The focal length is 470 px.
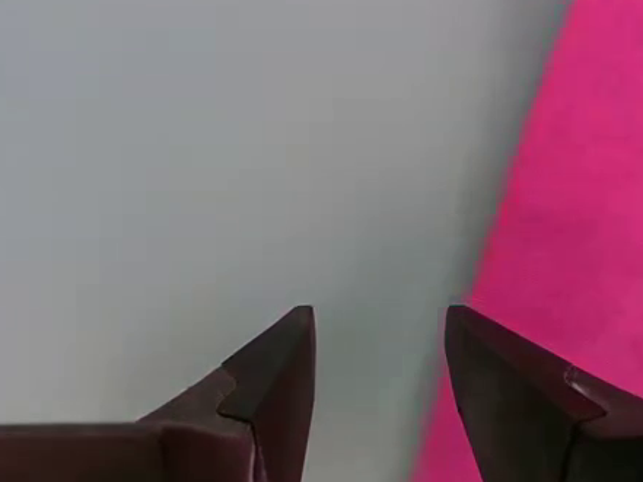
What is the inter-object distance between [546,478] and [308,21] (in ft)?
0.477

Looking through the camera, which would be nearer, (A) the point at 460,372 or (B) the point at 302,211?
(A) the point at 460,372

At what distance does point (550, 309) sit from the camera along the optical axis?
137 mm

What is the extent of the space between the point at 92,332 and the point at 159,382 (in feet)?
0.093

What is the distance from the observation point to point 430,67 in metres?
0.149

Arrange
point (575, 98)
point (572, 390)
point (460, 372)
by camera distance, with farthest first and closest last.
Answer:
1. point (575, 98)
2. point (460, 372)
3. point (572, 390)

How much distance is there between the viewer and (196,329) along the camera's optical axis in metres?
0.152

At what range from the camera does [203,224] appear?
15.5 centimetres

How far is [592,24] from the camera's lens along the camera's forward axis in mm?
143

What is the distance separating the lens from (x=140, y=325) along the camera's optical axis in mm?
155

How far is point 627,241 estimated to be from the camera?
0.136 meters

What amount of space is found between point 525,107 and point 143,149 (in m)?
0.125

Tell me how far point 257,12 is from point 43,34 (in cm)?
7.8

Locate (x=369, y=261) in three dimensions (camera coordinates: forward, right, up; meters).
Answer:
(0.146, 0.015, -0.006)

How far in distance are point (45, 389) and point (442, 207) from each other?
142mm

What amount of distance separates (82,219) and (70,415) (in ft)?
0.214

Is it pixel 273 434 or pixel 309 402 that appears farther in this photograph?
pixel 309 402

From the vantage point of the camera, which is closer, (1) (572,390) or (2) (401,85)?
(1) (572,390)

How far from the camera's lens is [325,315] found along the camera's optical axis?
147 millimetres

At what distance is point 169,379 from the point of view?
0.499 feet

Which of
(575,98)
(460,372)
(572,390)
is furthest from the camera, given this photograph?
(575,98)

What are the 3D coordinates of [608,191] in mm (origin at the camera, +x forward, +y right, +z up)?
(138, 86, 15)

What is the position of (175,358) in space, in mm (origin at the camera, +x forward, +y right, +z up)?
(152, -47, -38)
